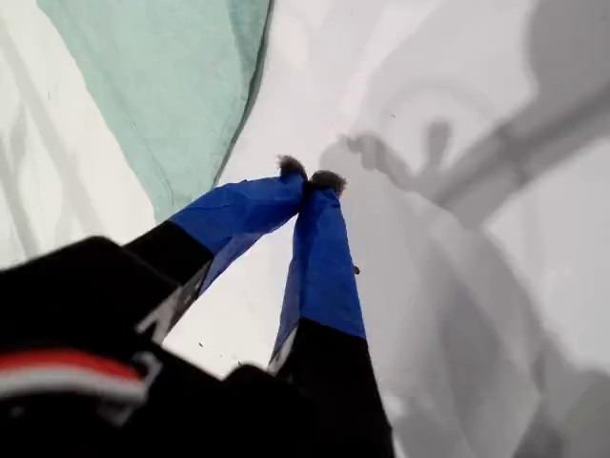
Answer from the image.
### Check which of the spot at pixel (x=359, y=163) and the spot at pixel (x=13, y=233) is farther from the camera.
The spot at pixel (x=13, y=233)

### distance the spot at pixel (x=593, y=324) and the spot at pixel (x=573, y=243)
[m]
0.023 m

### Going by depth from the camera, is the spot at pixel (x=593, y=324) the nearer one relative to the spot at pixel (x=465, y=306)? True or false?
True

### Tell me the distance from the camera to the spot at pixel (x=426, y=382). [m]
0.168 m

